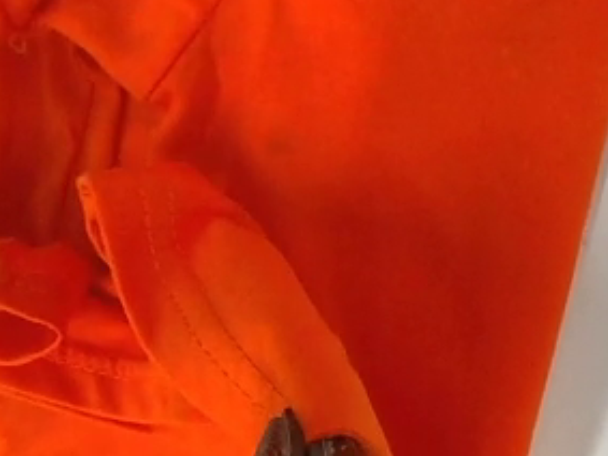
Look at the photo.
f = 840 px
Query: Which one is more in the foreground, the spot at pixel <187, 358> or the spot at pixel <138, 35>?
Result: The spot at pixel <187, 358>.
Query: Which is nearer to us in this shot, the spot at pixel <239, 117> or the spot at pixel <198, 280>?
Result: The spot at pixel <198, 280>.
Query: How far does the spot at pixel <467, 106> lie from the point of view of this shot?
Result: 8.0 in.
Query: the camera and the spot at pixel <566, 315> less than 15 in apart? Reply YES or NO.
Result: YES.
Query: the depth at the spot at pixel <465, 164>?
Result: 8.1 in.
